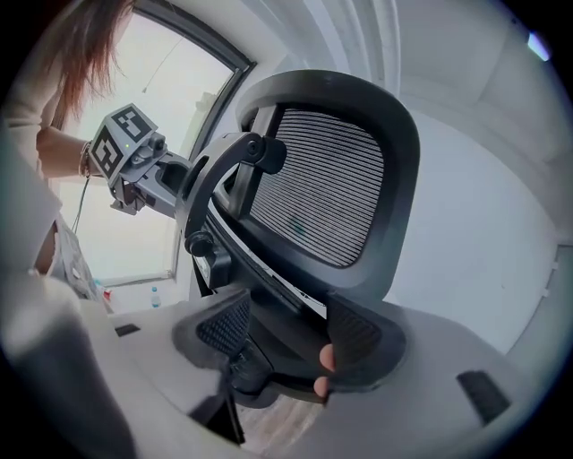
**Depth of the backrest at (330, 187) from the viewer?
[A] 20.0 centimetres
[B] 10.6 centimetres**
[B] 10.6 centimetres

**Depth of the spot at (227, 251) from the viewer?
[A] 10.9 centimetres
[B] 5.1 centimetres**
[A] 10.9 centimetres

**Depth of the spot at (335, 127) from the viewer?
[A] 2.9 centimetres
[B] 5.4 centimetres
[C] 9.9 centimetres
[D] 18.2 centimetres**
[C] 9.9 centimetres

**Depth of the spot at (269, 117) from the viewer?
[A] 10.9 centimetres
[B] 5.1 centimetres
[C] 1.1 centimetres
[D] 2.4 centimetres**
[A] 10.9 centimetres

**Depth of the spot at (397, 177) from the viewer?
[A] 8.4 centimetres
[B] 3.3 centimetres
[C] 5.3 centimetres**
[A] 8.4 centimetres

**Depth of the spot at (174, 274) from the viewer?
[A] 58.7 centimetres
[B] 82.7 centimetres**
[B] 82.7 centimetres

